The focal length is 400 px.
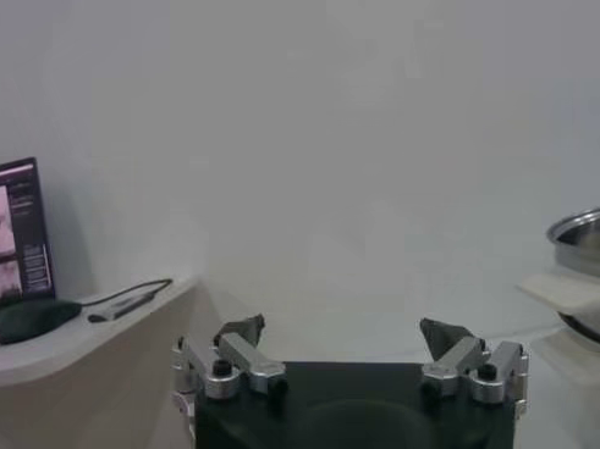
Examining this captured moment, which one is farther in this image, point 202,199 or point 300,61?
point 202,199

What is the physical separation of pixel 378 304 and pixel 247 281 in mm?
235

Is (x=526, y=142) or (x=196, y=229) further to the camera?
(x=196, y=229)

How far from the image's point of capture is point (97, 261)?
77.8 cm

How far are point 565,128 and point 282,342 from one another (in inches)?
23.32

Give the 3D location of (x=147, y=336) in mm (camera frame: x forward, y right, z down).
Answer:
(775, -286, 210)

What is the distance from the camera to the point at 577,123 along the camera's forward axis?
60.0 cm

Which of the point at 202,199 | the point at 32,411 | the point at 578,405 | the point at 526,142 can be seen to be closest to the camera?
the point at 578,405

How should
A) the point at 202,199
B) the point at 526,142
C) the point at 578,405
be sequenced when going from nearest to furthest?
the point at 578,405 < the point at 526,142 < the point at 202,199

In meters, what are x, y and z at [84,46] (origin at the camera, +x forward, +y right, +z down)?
(0.740, -0.382, -0.316)

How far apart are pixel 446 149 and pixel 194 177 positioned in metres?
0.43

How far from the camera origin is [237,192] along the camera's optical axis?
71.2cm

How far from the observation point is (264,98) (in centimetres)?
68.9

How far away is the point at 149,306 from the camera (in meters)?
0.57

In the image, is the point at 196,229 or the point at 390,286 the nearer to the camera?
the point at 390,286

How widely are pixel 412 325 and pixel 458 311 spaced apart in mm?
82

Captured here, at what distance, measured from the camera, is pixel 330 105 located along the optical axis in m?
0.67

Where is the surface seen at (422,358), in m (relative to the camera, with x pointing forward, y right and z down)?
(0.667, 0.208, 0.227)

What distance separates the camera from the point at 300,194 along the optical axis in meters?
0.69

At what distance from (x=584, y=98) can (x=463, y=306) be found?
384mm

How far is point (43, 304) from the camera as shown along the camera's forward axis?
54.7cm

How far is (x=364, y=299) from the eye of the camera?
2.272 feet

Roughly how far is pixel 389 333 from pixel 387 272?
0.358 ft
